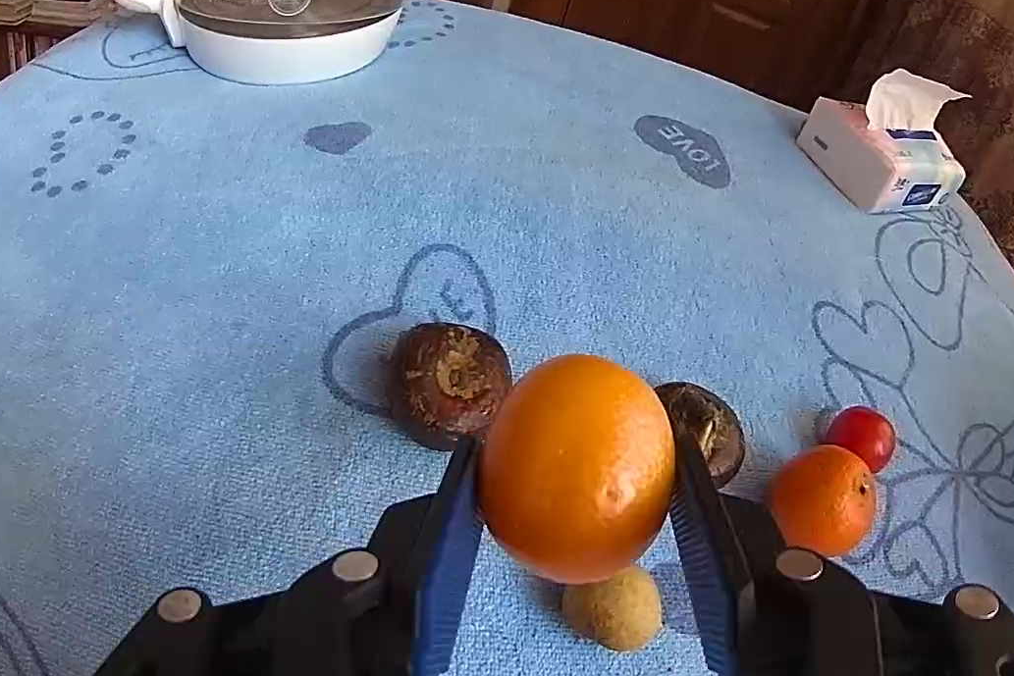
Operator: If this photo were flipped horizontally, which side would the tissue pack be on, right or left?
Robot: Left.
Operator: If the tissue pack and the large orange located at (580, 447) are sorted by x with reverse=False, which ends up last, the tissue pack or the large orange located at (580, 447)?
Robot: The tissue pack.
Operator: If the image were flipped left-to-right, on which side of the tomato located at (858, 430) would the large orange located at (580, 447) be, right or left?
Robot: Right.
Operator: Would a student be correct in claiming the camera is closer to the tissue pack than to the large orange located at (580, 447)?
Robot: No.
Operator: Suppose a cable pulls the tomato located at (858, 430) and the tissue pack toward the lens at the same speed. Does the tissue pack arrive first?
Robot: No.
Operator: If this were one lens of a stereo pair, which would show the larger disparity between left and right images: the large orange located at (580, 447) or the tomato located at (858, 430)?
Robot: The large orange.
